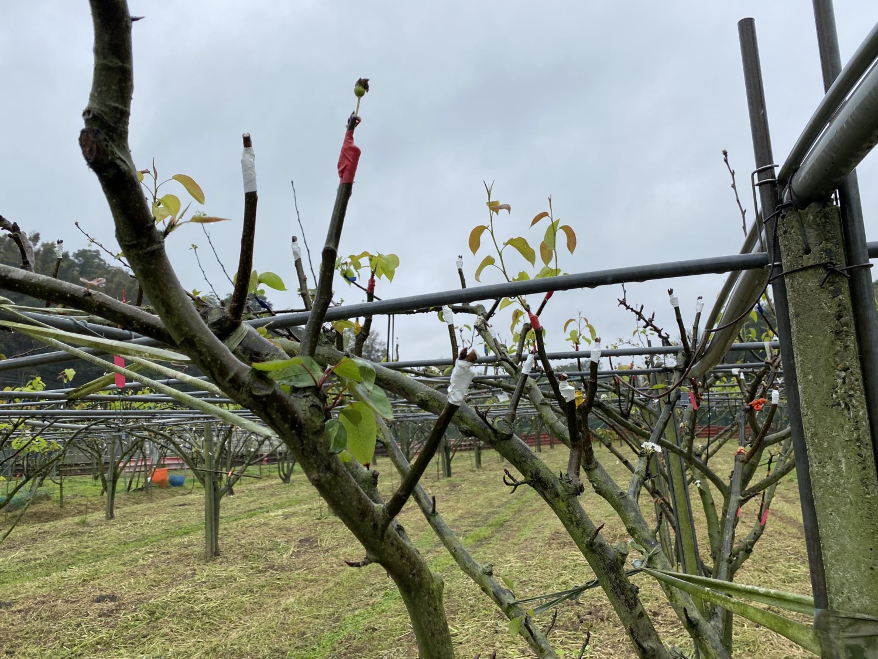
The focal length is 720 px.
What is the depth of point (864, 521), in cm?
100.4
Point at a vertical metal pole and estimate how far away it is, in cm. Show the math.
Position in the image: (781, 300)
Edges: (746, 19), (821, 607)
Size in pixels = sqrt((821 - 746)^2 + (607 - 19)^2) = 593 px
Real size ≈ 92.2 cm
Depth = focal length * real size / size in pixels = 720 * 92.2 / 593 = 111.9 cm
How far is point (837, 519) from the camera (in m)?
1.023
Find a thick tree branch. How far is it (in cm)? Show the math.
Position in the image: (246, 235)
Edges: (239, 321), (249, 135)
Size in pixels = sqrt((249 - 239)^2 + (321 - 135)^2) = 186 px
Real size ≈ 18.6 cm
Depth = focal length * real size / size in pixels = 720 * 18.6 / 186 = 72.0 cm
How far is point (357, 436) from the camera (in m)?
0.822
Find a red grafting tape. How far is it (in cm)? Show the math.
Position in the image: (347, 158)
Edges: (346, 182), (351, 130)
Size in pixels = sqrt((351 - 346)^2 + (182 - 130)^2) = 52 px
Real size ≈ 5.2 cm
Depth = focal length * real size / size in pixels = 720 * 5.2 / 52 = 72.0 cm
